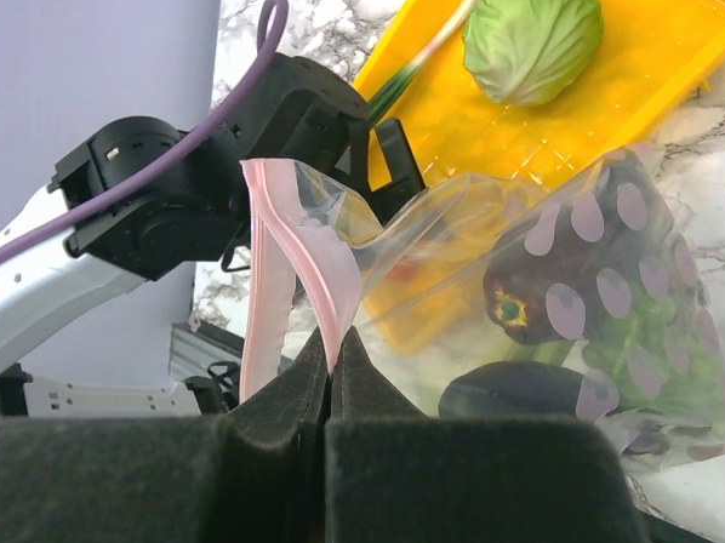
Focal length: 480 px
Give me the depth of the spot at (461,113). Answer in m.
0.467 meters.

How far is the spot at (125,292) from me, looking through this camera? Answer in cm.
28.3 centimeters.

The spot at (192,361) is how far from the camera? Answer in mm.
813 millimeters.

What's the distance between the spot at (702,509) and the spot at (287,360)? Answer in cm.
46.0 centimeters.

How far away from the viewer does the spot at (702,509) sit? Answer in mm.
337 millimeters.

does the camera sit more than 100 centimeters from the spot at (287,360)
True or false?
False.

